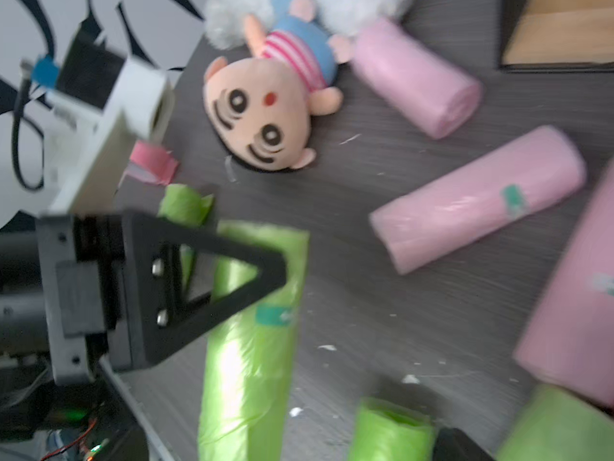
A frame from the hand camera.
Prompt: Considering only the pink roll @ (524, 176) and the plush doll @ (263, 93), is the pink roll @ (524, 176) in the foreground or the background?
Response: the foreground

Prompt: If the camera focused exactly on the plush doll, would the lime green plastic trash-bag roll @ (253, 341) be blurred because it lies behind the focus or in front of the focus?
Response: in front of the focus

